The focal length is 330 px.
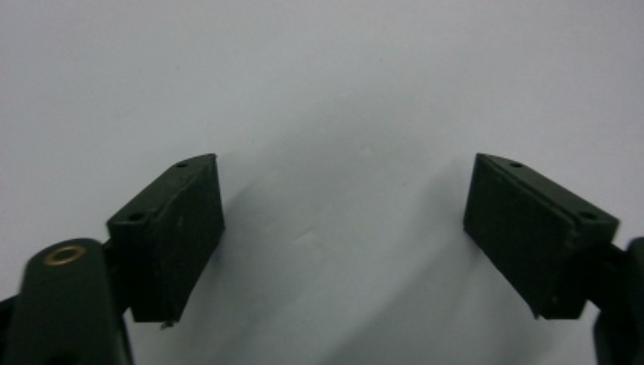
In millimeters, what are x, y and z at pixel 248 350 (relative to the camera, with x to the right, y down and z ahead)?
(-27, 62, 122)

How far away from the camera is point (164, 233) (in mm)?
74

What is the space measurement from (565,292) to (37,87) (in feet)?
0.68

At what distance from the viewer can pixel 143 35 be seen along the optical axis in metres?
0.15

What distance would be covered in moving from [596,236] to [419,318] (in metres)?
0.07

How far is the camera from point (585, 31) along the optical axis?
0.15 meters

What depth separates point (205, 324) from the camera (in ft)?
0.41

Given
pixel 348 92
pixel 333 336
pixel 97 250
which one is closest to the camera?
pixel 97 250

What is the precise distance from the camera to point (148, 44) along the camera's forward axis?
0.15 m

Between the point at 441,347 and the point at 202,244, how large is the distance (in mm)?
95

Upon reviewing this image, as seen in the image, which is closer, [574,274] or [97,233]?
[574,274]

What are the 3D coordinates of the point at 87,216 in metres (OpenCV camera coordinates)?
(-0.095, 0.014, 0.132)

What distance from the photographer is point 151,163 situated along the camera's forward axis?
5.41 inches

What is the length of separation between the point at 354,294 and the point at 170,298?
0.07 meters

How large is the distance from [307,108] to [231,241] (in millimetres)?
64

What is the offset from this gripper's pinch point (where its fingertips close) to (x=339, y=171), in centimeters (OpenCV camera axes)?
(0.3, 0.0, 3.1)

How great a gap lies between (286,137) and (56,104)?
0.334 feet

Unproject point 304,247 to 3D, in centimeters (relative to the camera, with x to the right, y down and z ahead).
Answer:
(-0.7, 2.6, 13.1)

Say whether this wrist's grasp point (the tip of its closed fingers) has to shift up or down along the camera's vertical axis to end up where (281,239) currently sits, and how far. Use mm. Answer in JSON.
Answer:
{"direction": "down", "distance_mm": 27}

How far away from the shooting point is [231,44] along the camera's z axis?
5.87 inches

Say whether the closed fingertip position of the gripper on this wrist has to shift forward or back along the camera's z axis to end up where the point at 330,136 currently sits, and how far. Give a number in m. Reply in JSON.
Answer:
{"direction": "forward", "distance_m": 0.034}

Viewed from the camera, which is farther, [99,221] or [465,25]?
[465,25]

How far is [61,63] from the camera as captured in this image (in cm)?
14.7

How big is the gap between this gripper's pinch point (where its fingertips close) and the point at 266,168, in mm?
41

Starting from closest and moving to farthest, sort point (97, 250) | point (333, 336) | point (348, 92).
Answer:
1. point (97, 250)
2. point (333, 336)
3. point (348, 92)

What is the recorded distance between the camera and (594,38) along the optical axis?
15.0 cm

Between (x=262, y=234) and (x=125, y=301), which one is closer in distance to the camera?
(x=125, y=301)
